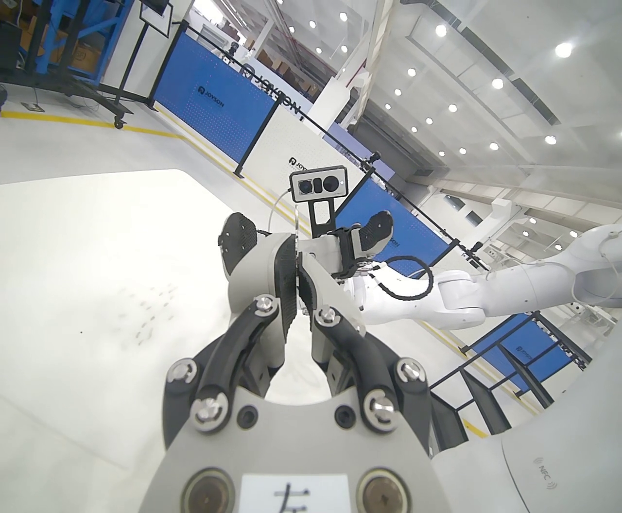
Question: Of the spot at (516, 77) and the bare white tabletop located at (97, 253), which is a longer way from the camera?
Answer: The spot at (516, 77).

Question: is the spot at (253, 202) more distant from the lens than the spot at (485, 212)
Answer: No.

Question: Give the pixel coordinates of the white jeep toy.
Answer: White jeep toy not visible.

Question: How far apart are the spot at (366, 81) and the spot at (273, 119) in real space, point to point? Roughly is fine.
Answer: About 11 feet.

